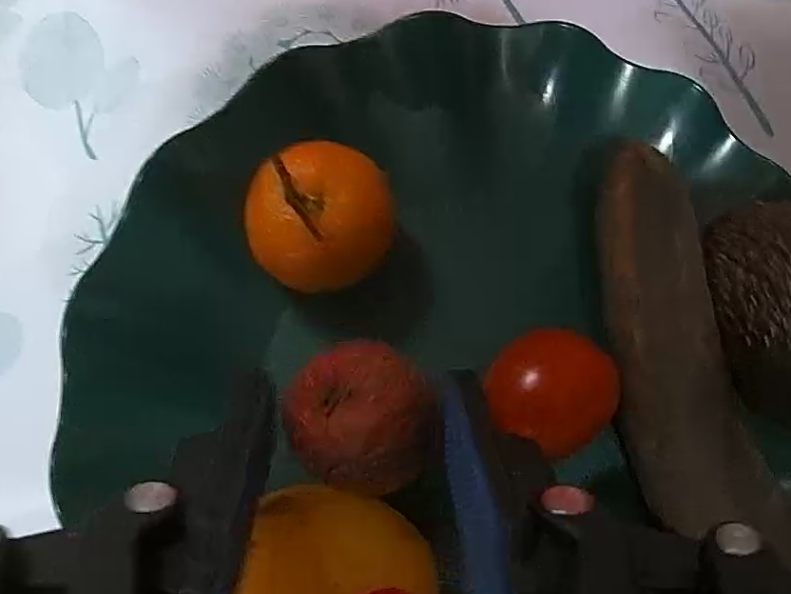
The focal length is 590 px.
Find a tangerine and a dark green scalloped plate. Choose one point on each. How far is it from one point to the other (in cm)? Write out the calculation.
Tangerine: at (318, 212), depth ≈ 14.0 cm
Dark green scalloped plate: at (492, 130), depth ≈ 17.5 cm
Offset in the image plane ≈ 5.9 cm
Depth offset = 17.5 - 14.0 = 3.5 cm
Total distance = sqrt(offset in the image plane^2 + depth offset^2) = sqrt(5.9^2 + 3.5^2) = 6.9 cm
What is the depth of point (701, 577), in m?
0.060
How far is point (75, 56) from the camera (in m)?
0.202
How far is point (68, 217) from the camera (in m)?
0.179
